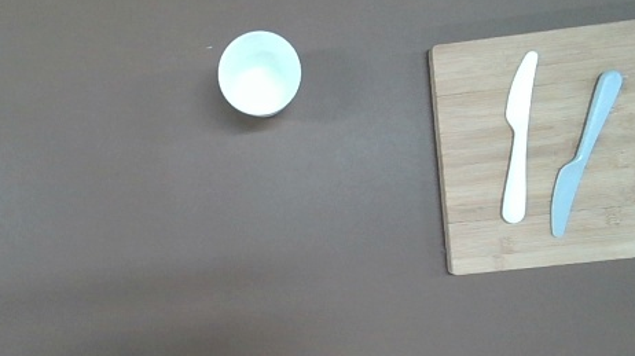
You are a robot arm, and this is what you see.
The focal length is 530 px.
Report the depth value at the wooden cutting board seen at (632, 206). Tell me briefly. Looks like 54.1 cm.
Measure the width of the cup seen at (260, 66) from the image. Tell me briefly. Something like 7.6 cm.
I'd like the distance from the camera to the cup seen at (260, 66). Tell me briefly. Looks like 54.6 cm.
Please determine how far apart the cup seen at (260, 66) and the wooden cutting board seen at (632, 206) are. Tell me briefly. They're about 40.9 cm apart.
